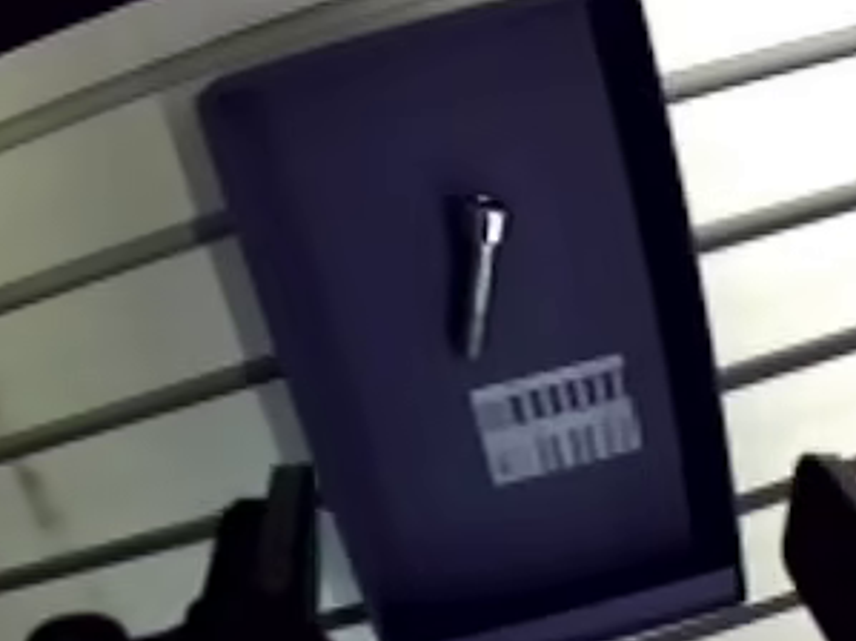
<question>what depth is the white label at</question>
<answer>Roughly 35 cm</answer>
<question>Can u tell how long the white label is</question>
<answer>Roughly 5 cm</answer>
